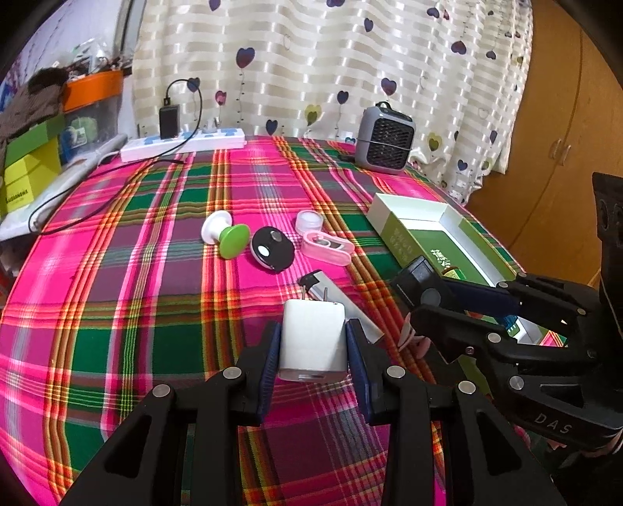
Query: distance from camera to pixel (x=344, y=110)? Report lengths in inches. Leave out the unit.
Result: 24.0
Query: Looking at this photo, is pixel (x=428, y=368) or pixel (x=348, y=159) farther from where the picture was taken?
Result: pixel (x=348, y=159)
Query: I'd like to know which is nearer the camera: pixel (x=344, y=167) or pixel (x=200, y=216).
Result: pixel (x=200, y=216)
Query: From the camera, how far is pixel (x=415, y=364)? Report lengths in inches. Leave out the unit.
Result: 6.3
